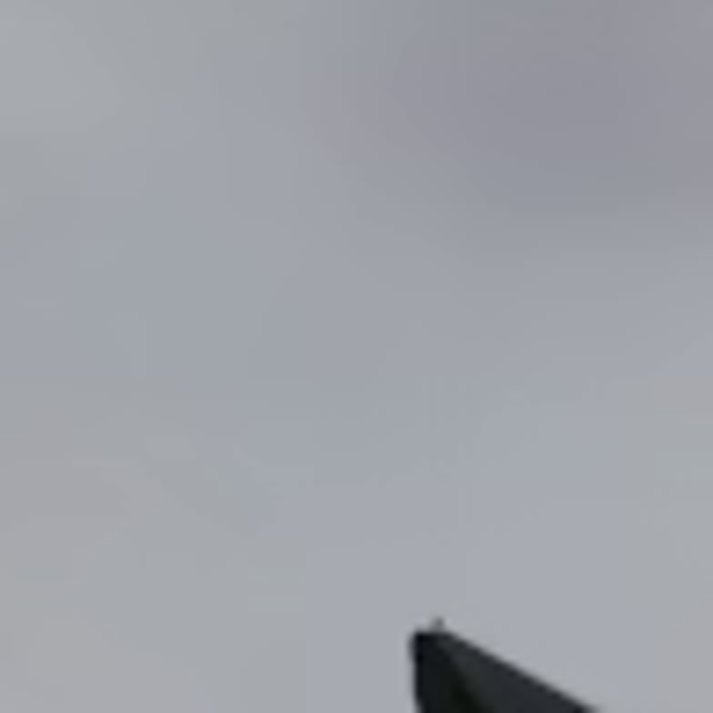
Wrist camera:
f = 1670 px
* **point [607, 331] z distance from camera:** 0.243 m
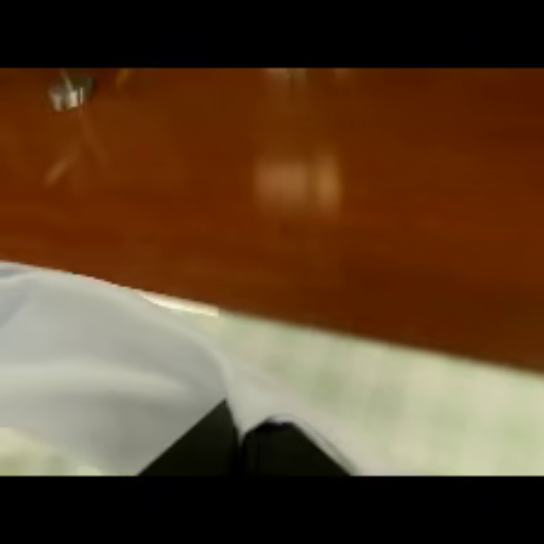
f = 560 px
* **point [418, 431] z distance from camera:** 0.656 m
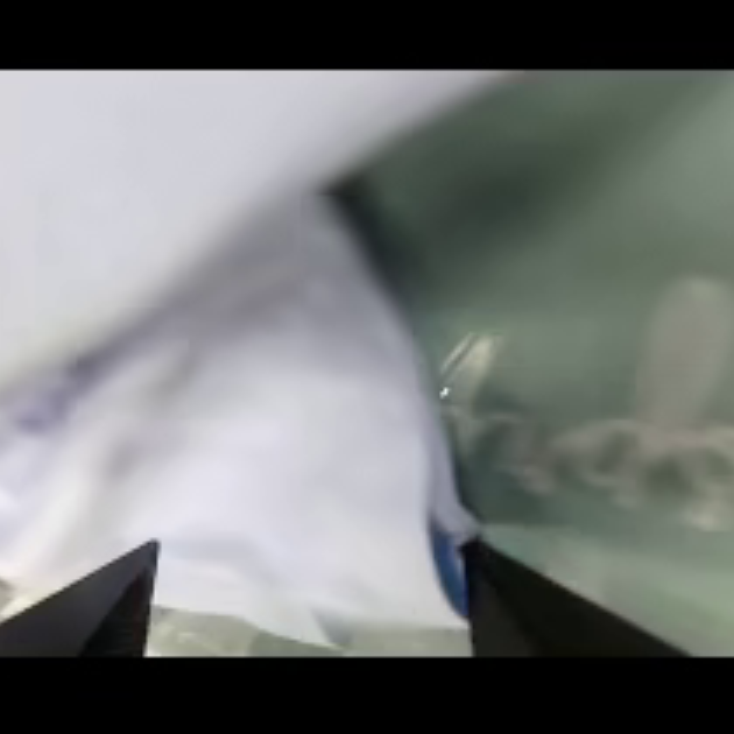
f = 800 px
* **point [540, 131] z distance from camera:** 0.125 m
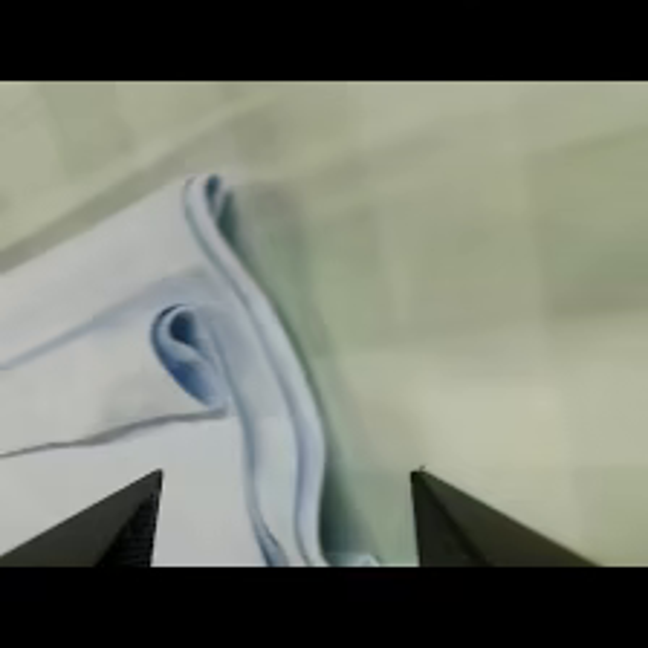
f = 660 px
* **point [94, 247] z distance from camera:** 0.256 m
